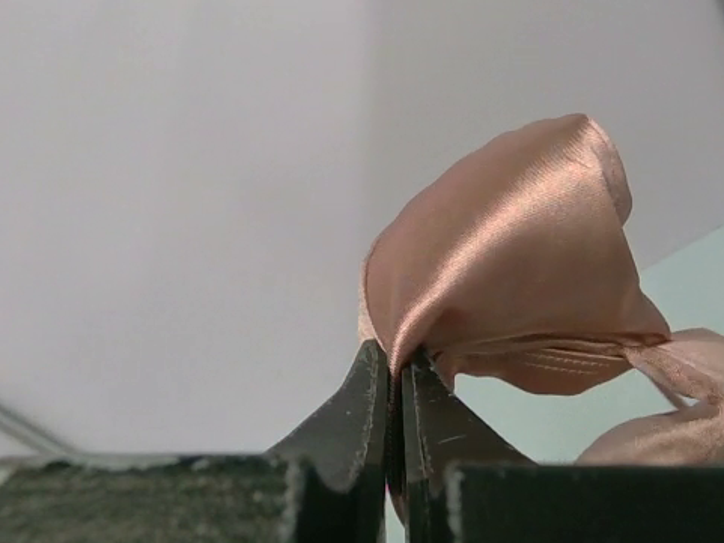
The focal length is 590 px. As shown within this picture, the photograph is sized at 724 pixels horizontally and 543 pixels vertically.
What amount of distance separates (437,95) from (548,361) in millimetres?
592

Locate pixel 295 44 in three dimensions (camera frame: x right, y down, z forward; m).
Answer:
(-0.073, -0.252, 0.666)

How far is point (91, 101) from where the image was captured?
70.0 centimetres

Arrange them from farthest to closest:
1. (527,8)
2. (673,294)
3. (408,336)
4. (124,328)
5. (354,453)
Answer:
(124,328) > (673,294) > (527,8) > (408,336) > (354,453)

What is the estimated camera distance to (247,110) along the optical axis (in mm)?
708

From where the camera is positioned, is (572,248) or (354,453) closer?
(354,453)

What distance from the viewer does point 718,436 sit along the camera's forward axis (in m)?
0.145

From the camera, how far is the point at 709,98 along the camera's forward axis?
686 millimetres

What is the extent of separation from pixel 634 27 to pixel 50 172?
715mm

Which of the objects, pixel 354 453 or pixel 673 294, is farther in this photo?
pixel 673 294

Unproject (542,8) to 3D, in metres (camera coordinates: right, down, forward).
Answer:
(0.199, -0.290, 0.642)

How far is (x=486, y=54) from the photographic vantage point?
2.200 feet

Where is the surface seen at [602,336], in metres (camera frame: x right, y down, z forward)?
(0.064, 0.017, 0.151)

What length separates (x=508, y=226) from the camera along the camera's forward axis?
0.135 metres

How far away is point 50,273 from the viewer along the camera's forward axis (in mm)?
843

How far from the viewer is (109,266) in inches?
32.91

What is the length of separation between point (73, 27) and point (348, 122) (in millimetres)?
310

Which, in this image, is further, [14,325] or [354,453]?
[14,325]

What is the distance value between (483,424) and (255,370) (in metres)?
0.877

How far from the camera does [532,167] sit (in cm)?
14.1

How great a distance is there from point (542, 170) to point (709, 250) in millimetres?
748

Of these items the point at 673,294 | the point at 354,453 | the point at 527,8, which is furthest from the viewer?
the point at 673,294

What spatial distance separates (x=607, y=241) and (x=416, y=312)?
0.052 m
